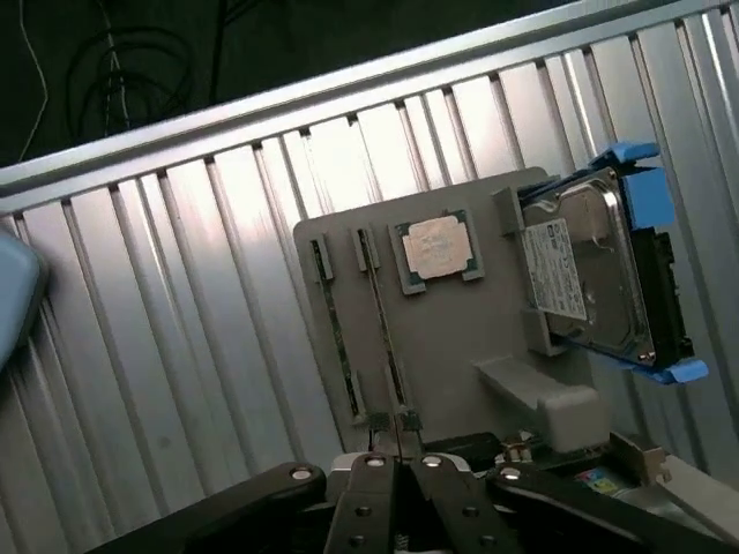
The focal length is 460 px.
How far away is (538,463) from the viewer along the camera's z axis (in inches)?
11.34

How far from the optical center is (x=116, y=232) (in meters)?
0.355

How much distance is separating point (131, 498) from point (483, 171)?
15.06 inches

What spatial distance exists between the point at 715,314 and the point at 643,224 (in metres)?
0.231

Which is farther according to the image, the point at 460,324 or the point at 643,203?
the point at 460,324

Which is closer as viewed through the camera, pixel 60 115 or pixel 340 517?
pixel 340 517

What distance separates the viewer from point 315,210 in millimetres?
358

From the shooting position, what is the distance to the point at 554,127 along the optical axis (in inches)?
14.23

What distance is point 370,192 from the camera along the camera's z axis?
35.9cm

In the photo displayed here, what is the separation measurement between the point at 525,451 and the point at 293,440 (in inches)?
6.91

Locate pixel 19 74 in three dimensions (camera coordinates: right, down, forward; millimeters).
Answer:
(-895, -534, 1153)

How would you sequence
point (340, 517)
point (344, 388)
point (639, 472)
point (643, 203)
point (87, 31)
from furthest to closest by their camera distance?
point (87, 31), point (344, 388), point (639, 472), point (643, 203), point (340, 517)

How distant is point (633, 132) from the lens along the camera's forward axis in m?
0.363

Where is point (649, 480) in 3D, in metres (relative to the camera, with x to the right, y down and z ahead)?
(0.153, 0.108, 0.244)

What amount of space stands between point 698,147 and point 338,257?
0.997 ft

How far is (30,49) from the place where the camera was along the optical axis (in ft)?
3.767

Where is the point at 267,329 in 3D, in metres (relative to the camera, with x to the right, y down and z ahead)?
(-0.080, 0.037, 0.359)

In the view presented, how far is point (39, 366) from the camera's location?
1.166 feet

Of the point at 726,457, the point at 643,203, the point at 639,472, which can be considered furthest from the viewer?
the point at 726,457

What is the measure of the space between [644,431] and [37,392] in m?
0.489

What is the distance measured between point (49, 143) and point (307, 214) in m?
1.159

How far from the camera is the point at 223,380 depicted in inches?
14.14
